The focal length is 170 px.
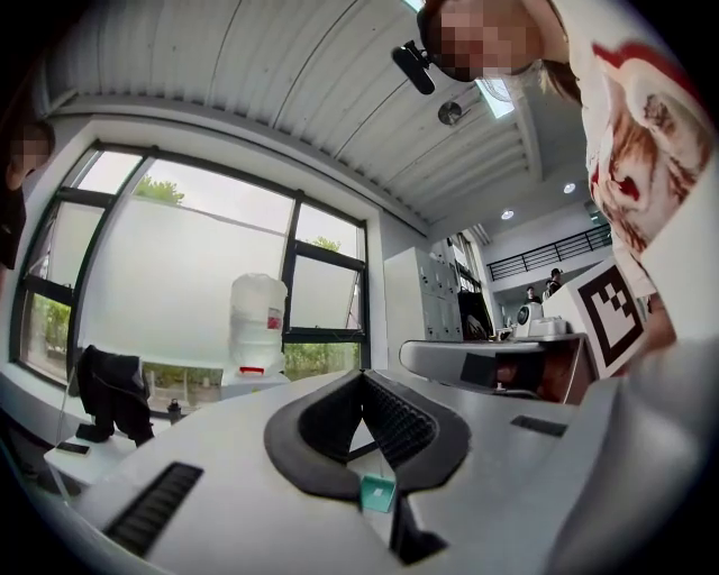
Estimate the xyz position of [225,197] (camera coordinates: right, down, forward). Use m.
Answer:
(-1.294, -0.860, 1.253)

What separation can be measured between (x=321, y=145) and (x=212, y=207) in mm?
1281

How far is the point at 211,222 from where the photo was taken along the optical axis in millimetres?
1143

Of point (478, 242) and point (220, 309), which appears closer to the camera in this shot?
point (220, 309)

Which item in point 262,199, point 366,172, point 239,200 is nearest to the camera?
point 239,200

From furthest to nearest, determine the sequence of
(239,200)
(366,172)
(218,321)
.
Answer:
(366,172), (239,200), (218,321)

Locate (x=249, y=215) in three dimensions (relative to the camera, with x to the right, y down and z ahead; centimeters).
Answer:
(-106.7, -69.3, 139.4)

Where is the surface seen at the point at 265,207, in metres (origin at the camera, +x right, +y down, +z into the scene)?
(-0.975, -0.820, 1.517)

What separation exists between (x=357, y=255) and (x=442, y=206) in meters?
1.670

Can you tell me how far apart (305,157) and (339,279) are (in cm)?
136.6

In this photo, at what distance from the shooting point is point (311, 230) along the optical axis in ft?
5.929

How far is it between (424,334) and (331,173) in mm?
1885

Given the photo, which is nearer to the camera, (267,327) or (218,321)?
(267,327)

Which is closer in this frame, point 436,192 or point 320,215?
point 320,215

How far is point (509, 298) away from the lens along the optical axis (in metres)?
5.716

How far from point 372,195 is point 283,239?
123.8cm

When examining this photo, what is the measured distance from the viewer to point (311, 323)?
156.8cm

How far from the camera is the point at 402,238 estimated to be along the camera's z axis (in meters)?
2.320

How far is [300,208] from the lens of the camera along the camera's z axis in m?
1.693

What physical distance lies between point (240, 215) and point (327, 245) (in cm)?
95.8

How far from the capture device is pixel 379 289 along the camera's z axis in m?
1.828

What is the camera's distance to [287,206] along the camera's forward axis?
168.5 centimetres

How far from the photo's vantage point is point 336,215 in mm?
2066
